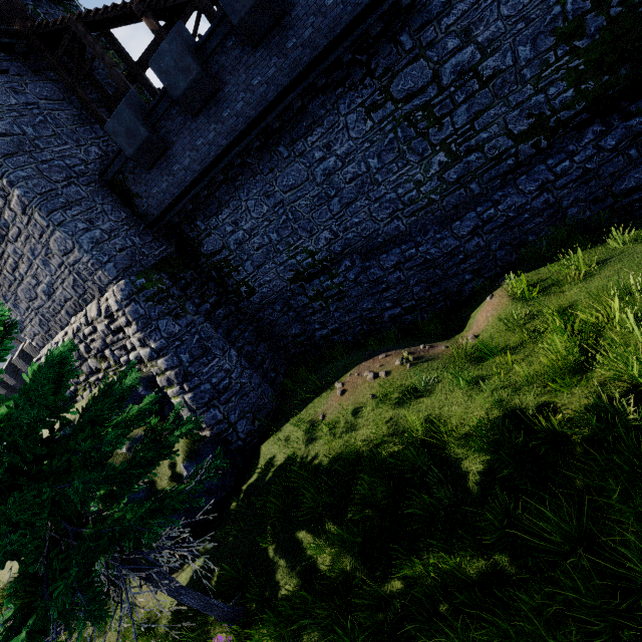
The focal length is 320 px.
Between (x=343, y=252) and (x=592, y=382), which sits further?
(x=343, y=252)

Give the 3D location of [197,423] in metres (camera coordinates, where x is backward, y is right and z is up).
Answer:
(-7.57, -2.92, -2.42)

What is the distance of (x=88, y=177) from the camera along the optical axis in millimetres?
12992

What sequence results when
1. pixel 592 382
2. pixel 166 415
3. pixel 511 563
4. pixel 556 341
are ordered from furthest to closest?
pixel 166 415, pixel 556 341, pixel 592 382, pixel 511 563

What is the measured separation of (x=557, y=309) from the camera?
772cm

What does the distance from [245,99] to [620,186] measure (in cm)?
1227

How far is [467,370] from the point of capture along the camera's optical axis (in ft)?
25.2

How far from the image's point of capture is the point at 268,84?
34.1ft

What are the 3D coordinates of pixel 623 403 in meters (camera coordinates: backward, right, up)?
(-5.01, 4.72, -1.29)

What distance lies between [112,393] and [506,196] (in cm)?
1277

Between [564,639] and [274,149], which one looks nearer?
[564,639]

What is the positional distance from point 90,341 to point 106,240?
4.76 meters

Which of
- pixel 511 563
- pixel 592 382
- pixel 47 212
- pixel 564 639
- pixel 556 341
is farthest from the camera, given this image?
pixel 47 212

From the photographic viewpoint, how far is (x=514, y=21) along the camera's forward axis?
889 centimetres

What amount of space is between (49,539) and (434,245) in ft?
42.9

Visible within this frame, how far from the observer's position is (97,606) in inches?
168

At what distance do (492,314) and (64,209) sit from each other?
15247 mm

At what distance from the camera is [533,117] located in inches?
393

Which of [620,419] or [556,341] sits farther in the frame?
[556,341]

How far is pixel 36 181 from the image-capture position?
37.4 ft

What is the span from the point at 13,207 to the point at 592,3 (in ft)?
62.5

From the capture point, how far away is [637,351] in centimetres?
523

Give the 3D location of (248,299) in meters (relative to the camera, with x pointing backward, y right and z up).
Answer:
(-16.06, -3.64, 1.08)
